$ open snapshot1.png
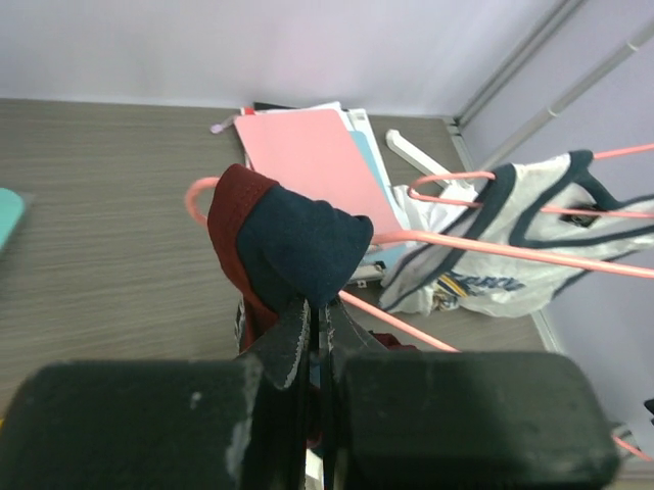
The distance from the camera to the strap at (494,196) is 32 cm.
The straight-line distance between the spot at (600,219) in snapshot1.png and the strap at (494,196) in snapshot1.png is 18 cm.
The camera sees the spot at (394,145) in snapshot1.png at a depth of 82 cm.
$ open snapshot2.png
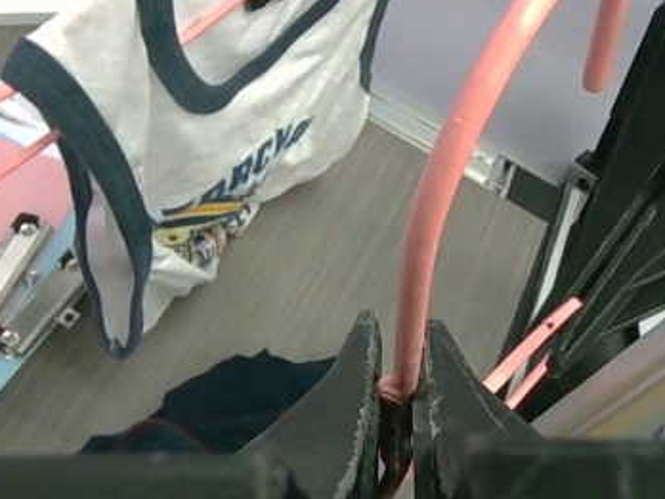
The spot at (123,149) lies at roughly 33 cm from the camera.
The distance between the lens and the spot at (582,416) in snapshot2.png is 19 cm.
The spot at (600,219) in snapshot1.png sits 41 cm from the camera.
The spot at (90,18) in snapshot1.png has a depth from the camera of 53 cm.
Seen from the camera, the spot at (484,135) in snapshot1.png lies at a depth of 95 cm.
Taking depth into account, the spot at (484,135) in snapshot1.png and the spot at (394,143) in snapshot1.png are 28 cm apart.
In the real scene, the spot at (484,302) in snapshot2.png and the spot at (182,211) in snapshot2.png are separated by 36 cm, point to point.
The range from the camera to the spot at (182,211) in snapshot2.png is 47 cm.
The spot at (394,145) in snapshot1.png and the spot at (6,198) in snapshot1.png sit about 65 cm from each other.
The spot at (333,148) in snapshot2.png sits 66 cm from the camera.
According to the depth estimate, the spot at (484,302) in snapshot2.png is 73 cm from the camera.
